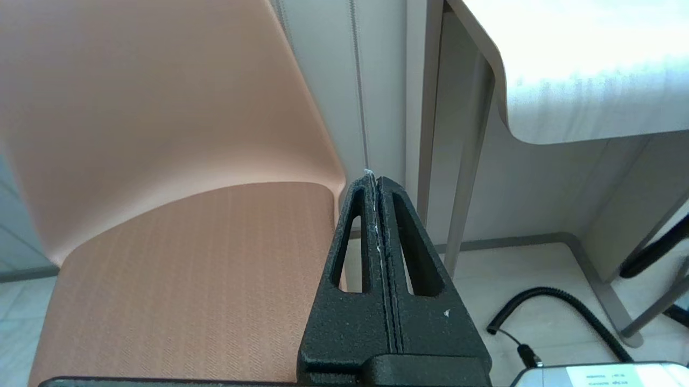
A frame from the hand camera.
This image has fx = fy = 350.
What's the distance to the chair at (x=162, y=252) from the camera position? It's roughly 53.7 cm from the lens.
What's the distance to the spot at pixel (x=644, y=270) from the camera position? It's roughly 92.0 cm from the lens.
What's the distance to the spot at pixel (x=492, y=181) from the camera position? It's roughly 85.5 cm from the lens.
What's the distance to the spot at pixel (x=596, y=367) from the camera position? It's roughly 55.6 cm from the lens.
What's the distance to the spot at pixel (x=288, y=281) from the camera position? It's roughly 48.4 cm from the lens.
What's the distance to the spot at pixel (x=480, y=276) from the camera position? It's roughly 97.1 cm from the lens.
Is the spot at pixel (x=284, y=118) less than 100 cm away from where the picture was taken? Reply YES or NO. YES.
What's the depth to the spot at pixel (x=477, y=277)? I'd say 96.9 cm.
